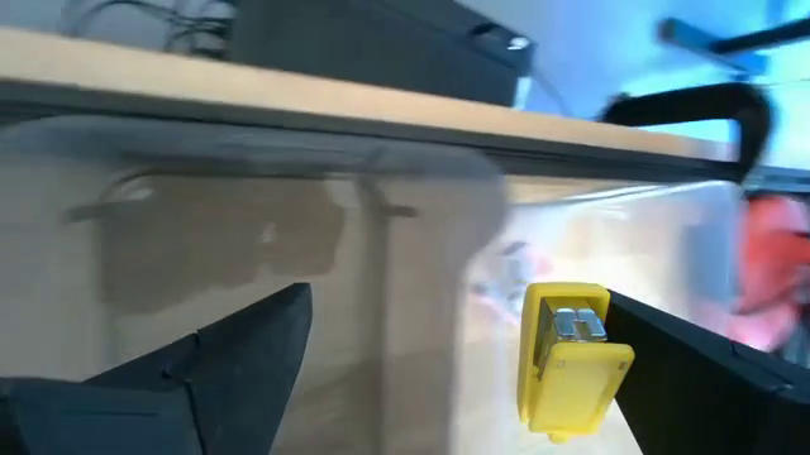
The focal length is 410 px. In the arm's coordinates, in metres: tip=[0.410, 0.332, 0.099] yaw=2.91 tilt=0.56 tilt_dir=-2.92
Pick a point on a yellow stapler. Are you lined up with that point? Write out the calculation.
Yellow stapler: at (572, 358)
Where the gripper would land: (329, 252)
Gap right in the picture: about 0.009 m
Gap up in the picture: about -0.005 m
Picture right, in the arm's axes = (cos(yaw), sin(yaw)) = (cos(2.91), sin(2.91)) = (-0.973, 0.230)
Picture up, in the arm's axes = (-sin(yaw), cos(yaw)) = (-0.230, -0.973)
Move = gap right * picture right + gap up * picture up = 0.009 * (-0.973, 0.230) + (-0.005) * (-0.230, -0.973) = (-0.008, 0.007) m
New position = tip + move = (0.410, 0.332) + (-0.008, 0.007) = (0.402, 0.339) m
Length of the move = sqrt((-0.008)^2 + 0.007^2) = 0.011 m
Lined up (within 0.02 m)? 0.011 < 0.02, so yes
